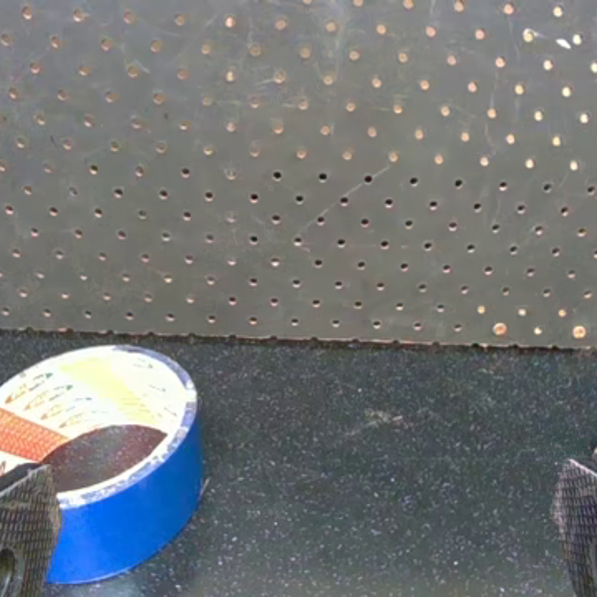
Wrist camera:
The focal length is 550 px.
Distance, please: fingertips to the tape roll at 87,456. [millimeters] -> 203 millimeters.
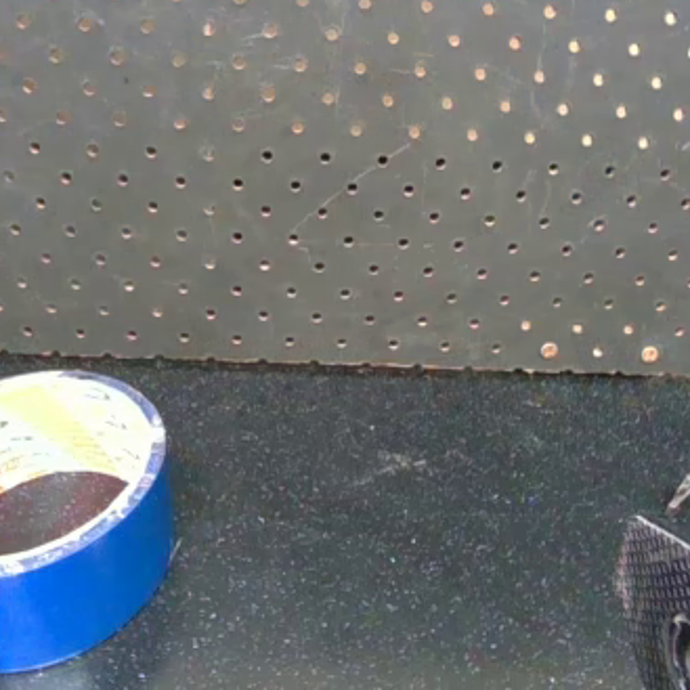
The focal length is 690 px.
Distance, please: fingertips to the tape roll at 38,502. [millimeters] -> 204 millimeters.
